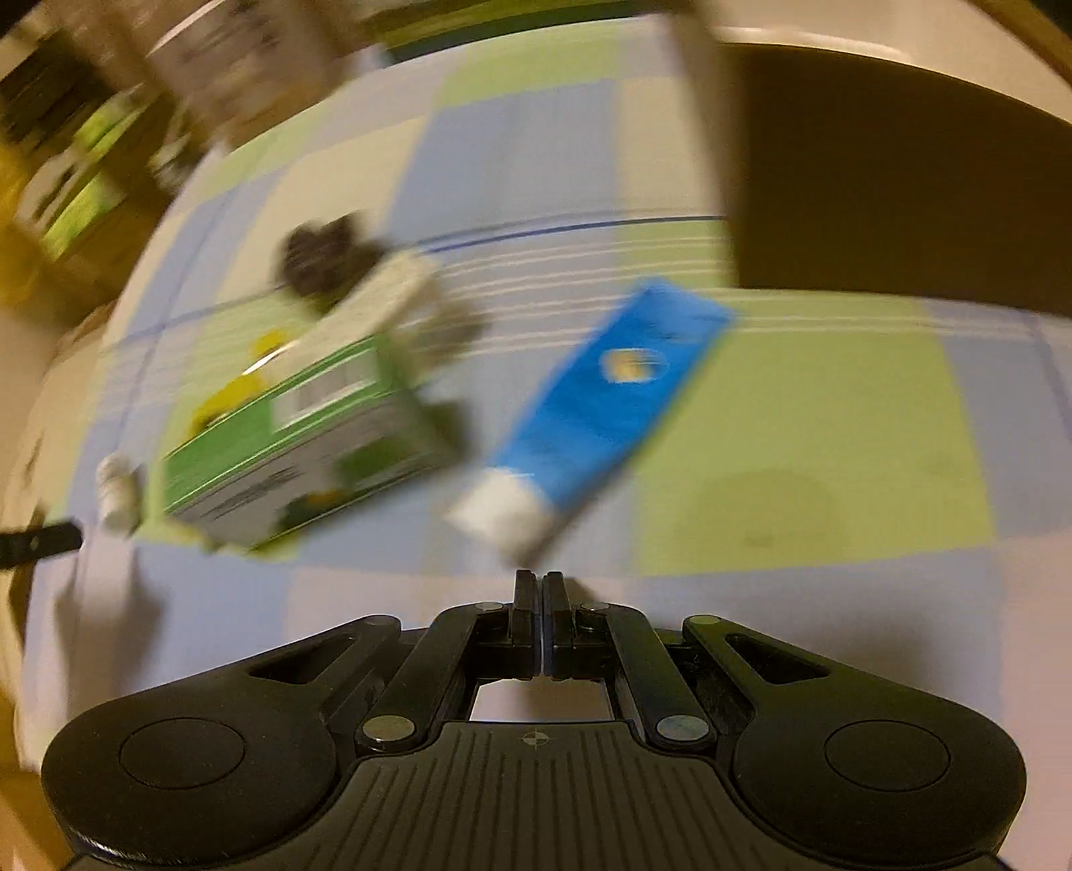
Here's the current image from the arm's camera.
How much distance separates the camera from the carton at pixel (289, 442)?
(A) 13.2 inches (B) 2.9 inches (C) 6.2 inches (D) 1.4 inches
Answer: (C) 6.2 inches
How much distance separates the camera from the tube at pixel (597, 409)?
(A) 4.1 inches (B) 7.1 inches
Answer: (B) 7.1 inches
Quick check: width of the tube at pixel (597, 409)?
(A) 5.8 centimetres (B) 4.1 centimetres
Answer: (B) 4.1 centimetres
